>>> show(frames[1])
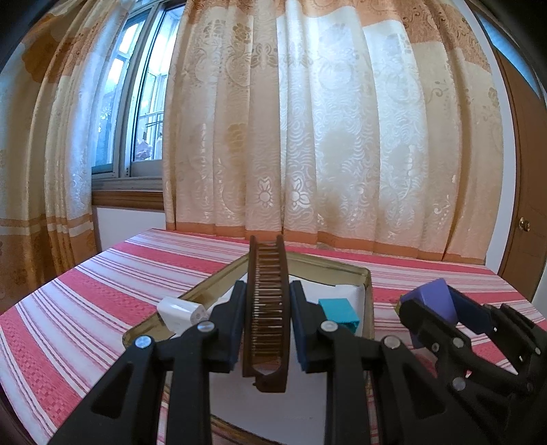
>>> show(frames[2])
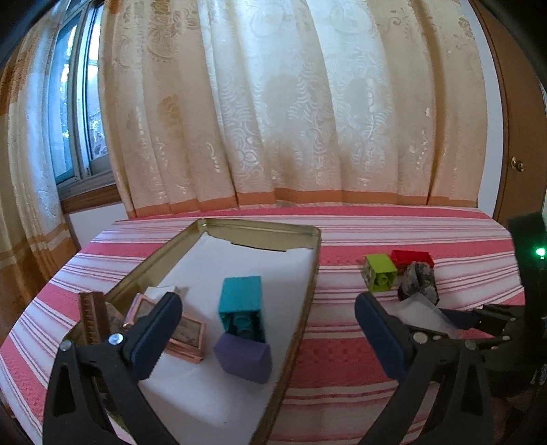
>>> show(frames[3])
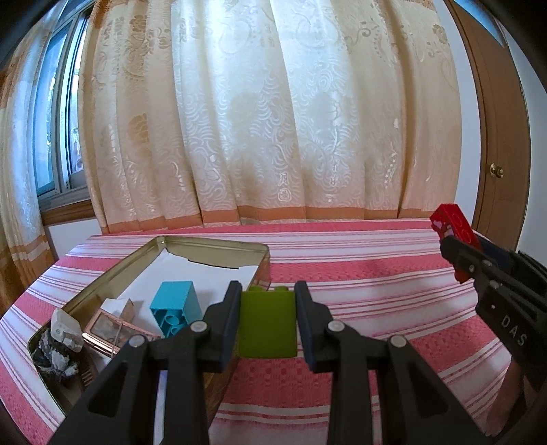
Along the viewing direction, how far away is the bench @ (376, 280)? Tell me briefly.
I'd estimate 26.8 cm.
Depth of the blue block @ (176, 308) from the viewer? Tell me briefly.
The blue block @ (176, 308) sits about 14.5 cm away.
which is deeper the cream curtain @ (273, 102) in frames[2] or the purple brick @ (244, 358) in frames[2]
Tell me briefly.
Looks like the cream curtain.
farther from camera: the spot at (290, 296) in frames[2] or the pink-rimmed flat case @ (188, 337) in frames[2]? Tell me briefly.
Looks like the spot at (290, 296) in frames[2].
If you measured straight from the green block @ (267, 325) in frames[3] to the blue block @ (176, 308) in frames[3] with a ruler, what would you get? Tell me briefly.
It comes to 8.4 cm.
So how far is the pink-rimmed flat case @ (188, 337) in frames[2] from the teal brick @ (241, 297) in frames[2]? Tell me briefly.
I get 6.6 cm.
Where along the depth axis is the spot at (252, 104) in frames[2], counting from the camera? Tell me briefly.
36.5 cm, roughly.
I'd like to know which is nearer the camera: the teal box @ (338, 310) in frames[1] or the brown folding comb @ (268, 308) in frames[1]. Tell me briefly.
It's the brown folding comb.
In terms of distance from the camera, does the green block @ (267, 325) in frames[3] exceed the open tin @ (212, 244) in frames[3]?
nope
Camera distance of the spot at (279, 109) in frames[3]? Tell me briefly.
The spot at (279, 109) in frames[3] sits about 36.2 cm away.
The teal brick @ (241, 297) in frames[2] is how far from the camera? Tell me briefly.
The camera is 14.9 cm from the teal brick @ (241, 297) in frames[2].
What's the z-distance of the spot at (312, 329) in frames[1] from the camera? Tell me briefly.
Roughly 7.8 cm from the viewpoint.
